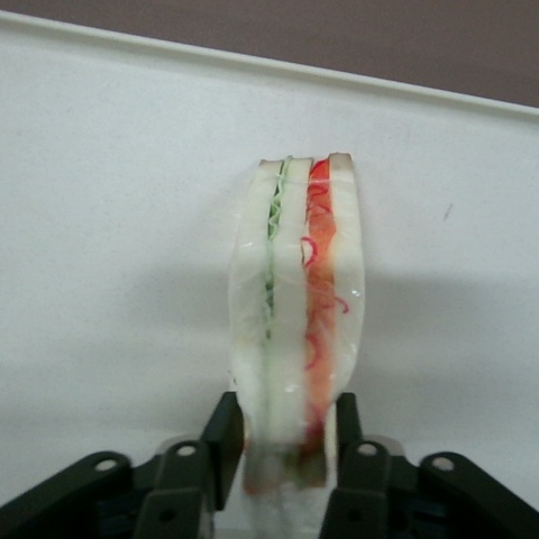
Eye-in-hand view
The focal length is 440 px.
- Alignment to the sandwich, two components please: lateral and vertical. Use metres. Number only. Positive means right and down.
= 0.003, -0.037
